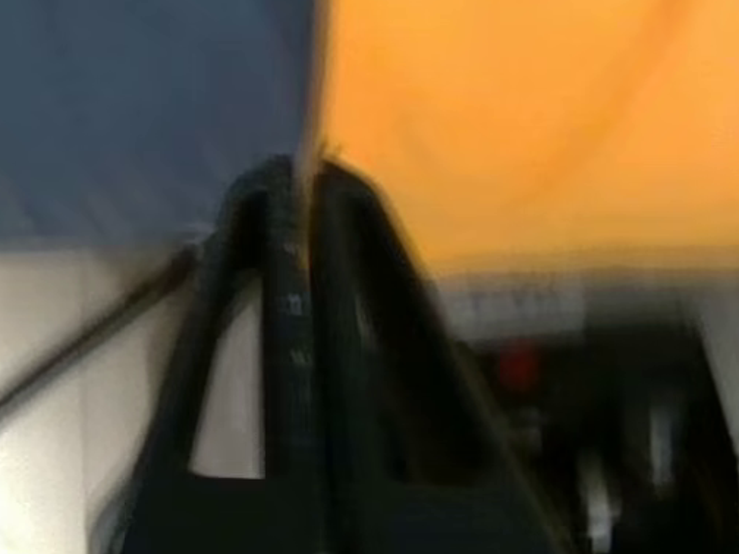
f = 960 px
How far away from the viewer does the spot at pixel (88, 103) sit?
(A) 53.6 centimetres
(B) 28.7 centimetres
B
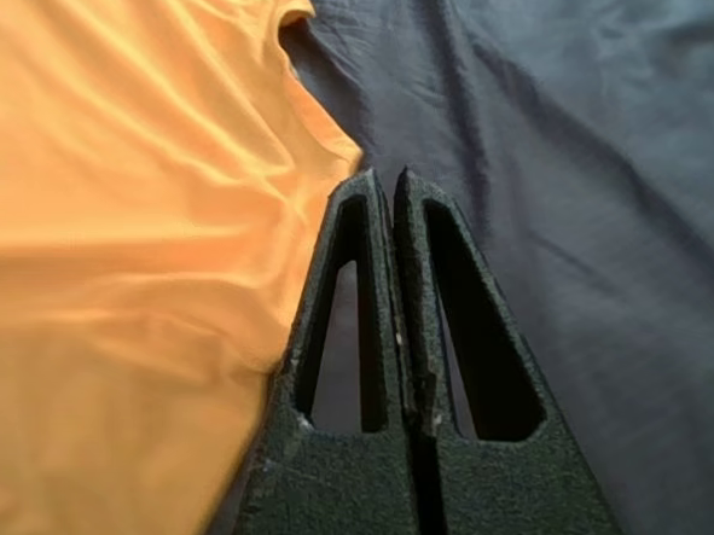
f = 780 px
How far away from the viewer does the spot at pixel (224, 124) sit?
(A) 9.6 centimetres
(B) 40.8 centimetres
(C) 19.8 centimetres
(D) 84.0 centimetres
B
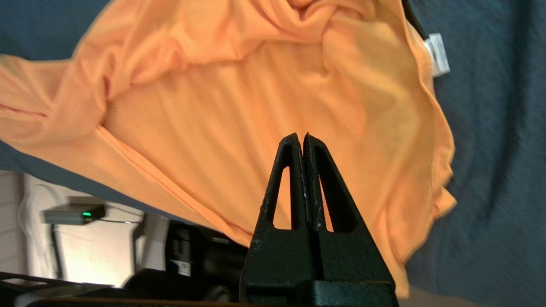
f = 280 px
How far away from the viewer does the spot at pixel (15, 56) sit?
(A) 7.1 centimetres
(B) 32.9 centimetres
(C) 15.2 centimetres
B
